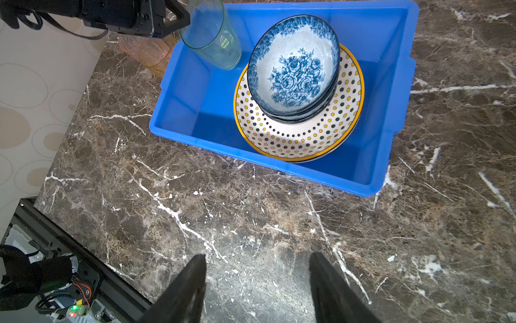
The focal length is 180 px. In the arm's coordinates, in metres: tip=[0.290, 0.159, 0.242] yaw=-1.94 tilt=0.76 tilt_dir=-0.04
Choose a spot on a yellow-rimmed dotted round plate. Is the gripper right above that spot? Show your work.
Yellow-rimmed dotted round plate: at (298, 143)
Where the gripper would land: (295, 224)
Offset right in the picture ≈ 0.014 m
Offset up in the picture ≈ 0.122 m
Picture right, in the arm's axes = (cos(yaw), sin(yaw)) = (cos(-1.94), sin(-1.94)) = (-0.361, -0.933)
Picture up, in the arm's axes = (-sin(yaw), cos(yaw)) = (0.933, -0.361)
Move = offset right × picture right + offset up × picture up = 0.014 × (-0.361, -0.933) + 0.122 × (0.933, -0.361) = (0.109, -0.057) m
Target = tip + move = (0.290, 0.159) + (0.109, -0.057) = (0.399, 0.102) m
Distance to move = √(0.109² + (-0.057)²) = 0.123 m
Lined up (within 0.02 m)? 0.123 ≥ 0.02, so no
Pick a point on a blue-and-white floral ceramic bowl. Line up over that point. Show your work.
Blue-and-white floral ceramic bowl: at (293, 70)
Where the gripper would land: (295, 224)
Offset right in the picture ≈ 0.015 m
Offset up in the picture ≈ 0.214 m
Picture right, in the arm's axes = (cos(yaw), sin(yaw)) = (cos(-1.94), sin(-1.94)) = (-0.361, -0.933)
Picture up, in the arm's axes = (-sin(yaw), cos(yaw)) = (0.933, -0.361)
Move = offset right × picture right + offset up × picture up = 0.015 × (-0.361, -0.933) + 0.214 × (0.933, -0.361) = (0.194, -0.091) m
Target = tip + move = (0.290, 0.159) + (0.194, -0.091) = (0.484, 0.068) m
Distance to move = √(0.194² + (-0.091)²) = 0.214 m
Lined up already (within 0.02 m)? 0.214 ≥ 0.02, so no
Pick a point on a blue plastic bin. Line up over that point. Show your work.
Blue plastic bin: at (192, 118)
Where the gripper would land: (295, 224)
Offset right in the picture ≈ -0.208 m
Offset up in the picture ≈ 0.203 m
Picture right, in the arm's axes = (cos(yaw), sin(yaw)) = (cos(-1.94), sin(-1.94)) = (-0.361, -0.933)
Picture up, in the arm's axes = (-sin(yaw), cos(yaw)) = (0.933, -0.361)
Move = offset right × picture right + offset up × picture up = -0.208 × (-0.361, -0.933) + 0.203 × (0.933, -0.361) = (0.264, 0.121) m
Target = tip + move = (0.290, 0.159) + (0.264, 0.121) = (0.554, 0.280) m
Distance to move = √(0.264² + 0.121²) = 0.290 m
Lined up already (within 0.02 m)? 0.290 ≥ 0.02, so no
